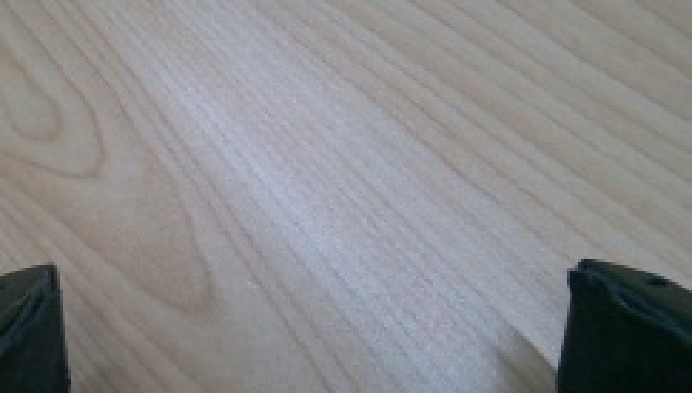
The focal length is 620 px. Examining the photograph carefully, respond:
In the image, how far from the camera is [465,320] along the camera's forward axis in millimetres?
109

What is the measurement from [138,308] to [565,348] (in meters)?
0.068

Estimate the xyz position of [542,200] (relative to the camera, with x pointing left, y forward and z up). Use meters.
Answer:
(-0.037, 0.125, -0.001)

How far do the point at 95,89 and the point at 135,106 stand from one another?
1.0cm

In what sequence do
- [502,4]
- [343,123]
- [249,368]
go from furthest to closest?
[502,4] → [343,123] → [249,368]

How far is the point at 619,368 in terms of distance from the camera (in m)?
0.081

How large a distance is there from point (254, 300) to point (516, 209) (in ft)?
0.174

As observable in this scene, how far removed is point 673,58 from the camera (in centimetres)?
15.2

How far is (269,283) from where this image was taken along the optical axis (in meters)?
0.108

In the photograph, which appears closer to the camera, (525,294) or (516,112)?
(525,294)

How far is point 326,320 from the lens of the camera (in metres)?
0.105

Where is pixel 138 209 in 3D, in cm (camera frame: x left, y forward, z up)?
(3.9, 11.3, -0.2)

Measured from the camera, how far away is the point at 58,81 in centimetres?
12.9

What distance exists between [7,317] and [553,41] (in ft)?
0.427

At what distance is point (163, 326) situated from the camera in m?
0.101

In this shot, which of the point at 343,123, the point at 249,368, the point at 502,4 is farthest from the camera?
the point at 502,4

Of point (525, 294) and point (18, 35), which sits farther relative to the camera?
point (18, 35)

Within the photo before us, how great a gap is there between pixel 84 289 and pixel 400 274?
56mm

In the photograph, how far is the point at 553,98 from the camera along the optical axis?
0.141 m

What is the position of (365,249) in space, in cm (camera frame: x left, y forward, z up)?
(-0.3, 11.4, -1.0)

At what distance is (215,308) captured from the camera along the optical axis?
4.08 inches

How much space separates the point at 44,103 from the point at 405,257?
0.265ft

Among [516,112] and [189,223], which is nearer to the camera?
[189,223]
